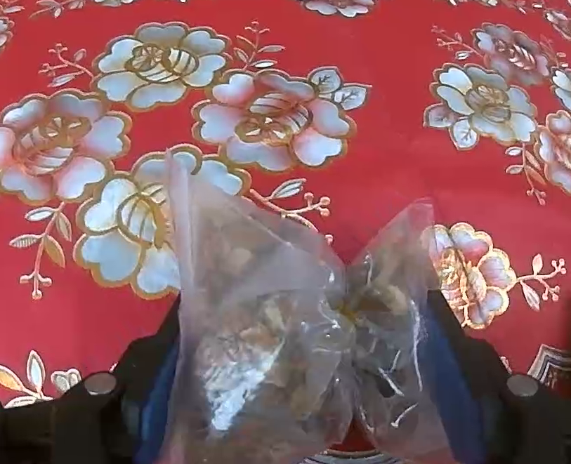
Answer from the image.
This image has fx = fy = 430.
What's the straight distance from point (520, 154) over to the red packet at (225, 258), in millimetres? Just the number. No red packet in view.
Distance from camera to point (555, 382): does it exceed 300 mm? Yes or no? No.
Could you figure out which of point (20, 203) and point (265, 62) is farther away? point (265, 62)
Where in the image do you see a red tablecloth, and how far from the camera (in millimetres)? (33, 42), 167 mm
